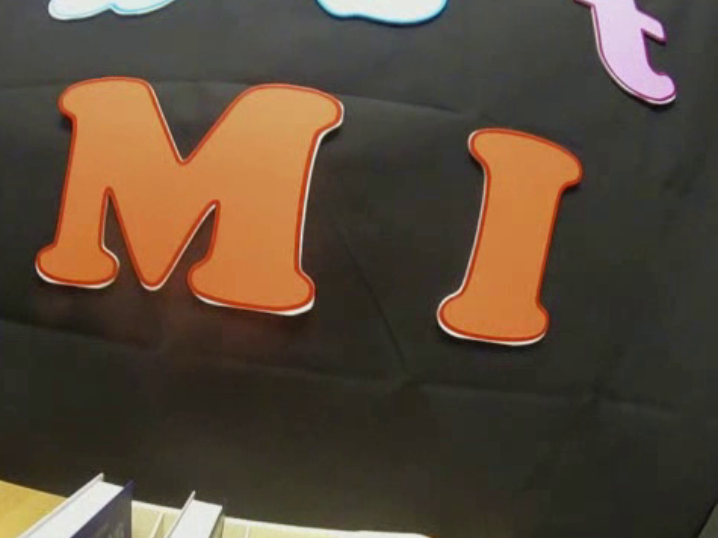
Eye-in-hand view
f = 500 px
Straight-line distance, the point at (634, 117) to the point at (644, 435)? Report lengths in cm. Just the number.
52.5
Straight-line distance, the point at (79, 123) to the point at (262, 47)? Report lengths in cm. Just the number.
25.1
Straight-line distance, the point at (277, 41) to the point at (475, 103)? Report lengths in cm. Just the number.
25.0
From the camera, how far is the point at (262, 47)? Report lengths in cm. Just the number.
53.9
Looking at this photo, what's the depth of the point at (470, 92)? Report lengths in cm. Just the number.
55.8
